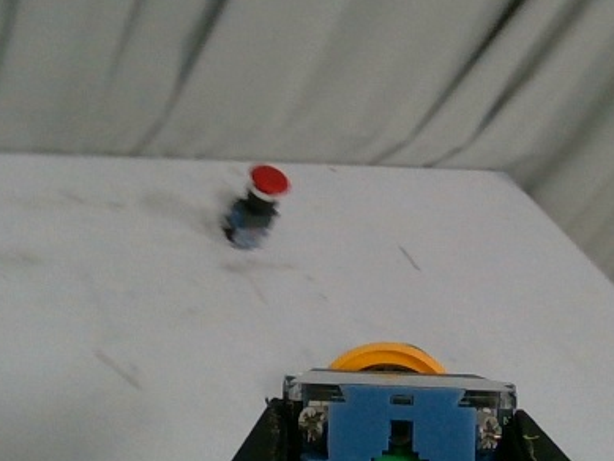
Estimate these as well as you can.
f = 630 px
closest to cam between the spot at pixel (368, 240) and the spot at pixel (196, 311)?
Should be the spot at pixel (196, 311).
